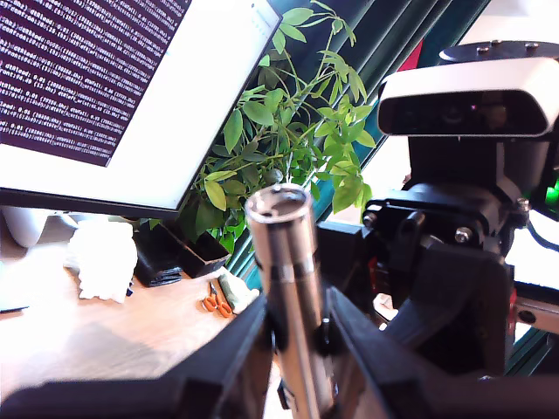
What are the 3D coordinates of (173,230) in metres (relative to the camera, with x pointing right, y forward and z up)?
(-0.215, 0.731, -0.023)

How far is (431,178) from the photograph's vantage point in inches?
8.30

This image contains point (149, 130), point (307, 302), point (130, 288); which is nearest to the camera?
point (307, 302)

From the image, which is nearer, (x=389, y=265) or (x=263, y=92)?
(x=389, y=265)

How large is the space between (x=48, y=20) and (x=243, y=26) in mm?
239

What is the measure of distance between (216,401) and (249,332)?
0.028 m

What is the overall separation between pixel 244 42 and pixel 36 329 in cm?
41.0

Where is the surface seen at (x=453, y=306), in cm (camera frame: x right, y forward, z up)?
(6.1, 14.9, -3.4)

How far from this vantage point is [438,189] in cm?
20.1

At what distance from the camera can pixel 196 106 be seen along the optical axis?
498mm

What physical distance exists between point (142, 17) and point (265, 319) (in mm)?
366

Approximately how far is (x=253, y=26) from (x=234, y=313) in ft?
1.528

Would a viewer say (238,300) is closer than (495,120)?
No

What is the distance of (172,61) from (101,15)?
0.310ft

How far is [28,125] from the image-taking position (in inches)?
13.56

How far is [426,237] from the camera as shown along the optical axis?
0.600 feet

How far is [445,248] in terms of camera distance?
0.158 metres

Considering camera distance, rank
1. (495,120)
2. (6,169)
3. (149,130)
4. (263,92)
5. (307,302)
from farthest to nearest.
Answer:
(263,92)
(149,130)
(6,169)
(495,120)
(307,302)

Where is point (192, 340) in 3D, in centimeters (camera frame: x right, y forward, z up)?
(-13.9, 56.6, -17.7)

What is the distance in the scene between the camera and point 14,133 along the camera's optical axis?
0.339 meters

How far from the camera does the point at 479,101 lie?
0.533ft

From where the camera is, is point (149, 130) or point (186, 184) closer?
point (149, 130)

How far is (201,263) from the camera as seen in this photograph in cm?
71.2
